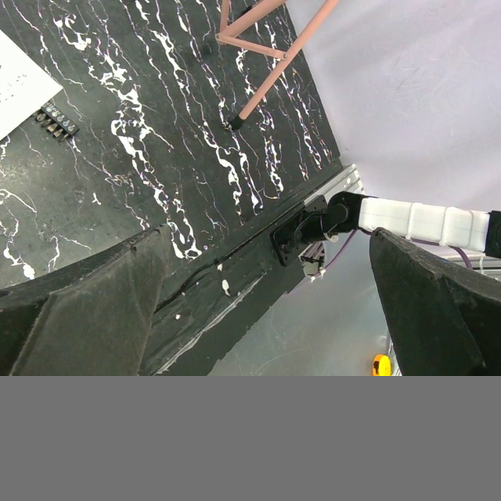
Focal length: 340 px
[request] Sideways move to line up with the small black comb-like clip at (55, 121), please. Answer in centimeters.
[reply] 24.1 cm to the left
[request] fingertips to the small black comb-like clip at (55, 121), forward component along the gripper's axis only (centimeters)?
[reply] 21.7 cm
